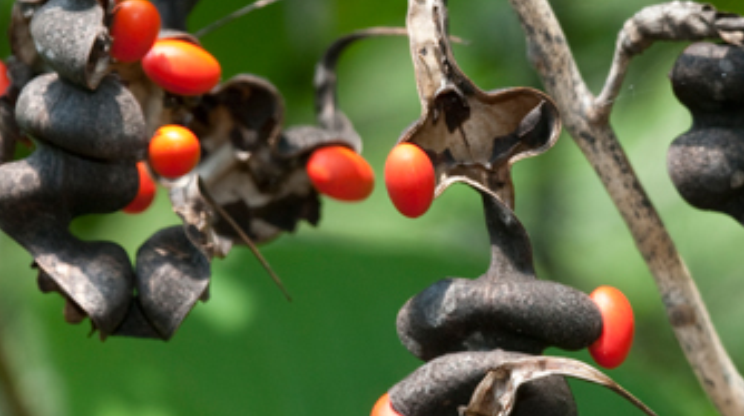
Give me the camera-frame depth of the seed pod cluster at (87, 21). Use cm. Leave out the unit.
27.4

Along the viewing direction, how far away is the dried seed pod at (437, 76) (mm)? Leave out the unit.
266

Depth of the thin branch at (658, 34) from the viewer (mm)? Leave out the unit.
286

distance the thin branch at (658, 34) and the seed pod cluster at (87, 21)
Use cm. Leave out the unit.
7.1

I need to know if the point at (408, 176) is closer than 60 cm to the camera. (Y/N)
Y

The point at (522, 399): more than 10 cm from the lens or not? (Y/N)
Y

